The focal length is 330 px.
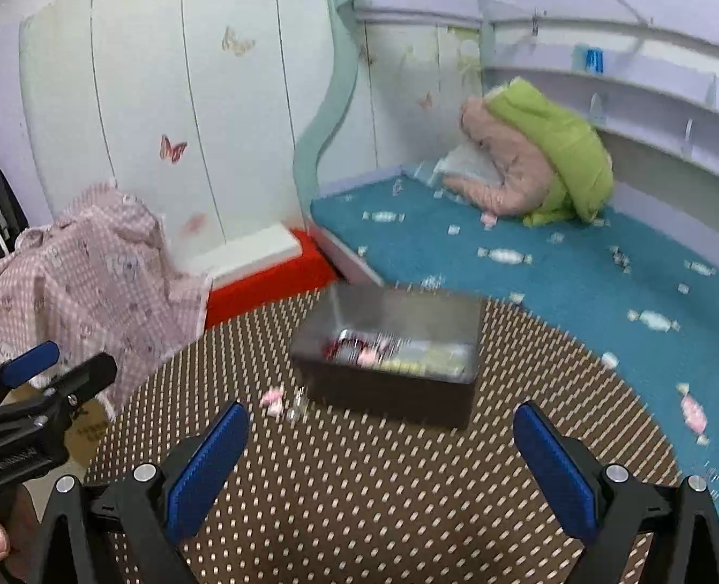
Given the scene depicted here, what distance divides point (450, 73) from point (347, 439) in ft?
5.992

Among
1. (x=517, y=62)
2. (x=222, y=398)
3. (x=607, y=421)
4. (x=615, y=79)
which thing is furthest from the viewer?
(x=517, y=62)

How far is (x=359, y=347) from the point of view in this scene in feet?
1.063

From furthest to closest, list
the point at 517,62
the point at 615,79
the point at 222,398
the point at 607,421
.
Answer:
the point at 517,62 > the point at 615,79 > the point at 222,398 > the point at 607,421

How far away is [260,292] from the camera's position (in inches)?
48.34

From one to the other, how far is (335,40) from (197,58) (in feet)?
1.950

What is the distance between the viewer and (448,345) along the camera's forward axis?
1.016 ft

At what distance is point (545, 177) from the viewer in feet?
3.240

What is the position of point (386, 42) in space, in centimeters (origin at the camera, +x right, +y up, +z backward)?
(10.5, 119.3, -124.2)

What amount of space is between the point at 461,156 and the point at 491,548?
1397 mm

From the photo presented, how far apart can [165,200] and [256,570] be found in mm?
1411

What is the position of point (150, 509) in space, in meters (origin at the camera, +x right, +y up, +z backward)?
(-0.046, -0.045, -0.049)

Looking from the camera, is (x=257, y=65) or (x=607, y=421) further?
(x=257, y=65)

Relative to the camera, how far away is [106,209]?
2.784 feet

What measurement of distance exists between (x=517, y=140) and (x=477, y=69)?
866 millimetres

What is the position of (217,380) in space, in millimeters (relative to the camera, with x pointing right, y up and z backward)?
(-152, -92, -320)

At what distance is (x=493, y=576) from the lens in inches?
5.43

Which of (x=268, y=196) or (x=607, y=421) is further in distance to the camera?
(x=268, y=196)

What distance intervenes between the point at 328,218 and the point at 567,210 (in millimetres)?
966

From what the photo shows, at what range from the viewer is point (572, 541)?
14.0 centimetres

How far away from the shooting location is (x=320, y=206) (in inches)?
56.82

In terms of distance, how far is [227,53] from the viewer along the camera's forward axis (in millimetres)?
1008

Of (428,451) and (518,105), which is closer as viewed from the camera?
(428,451)
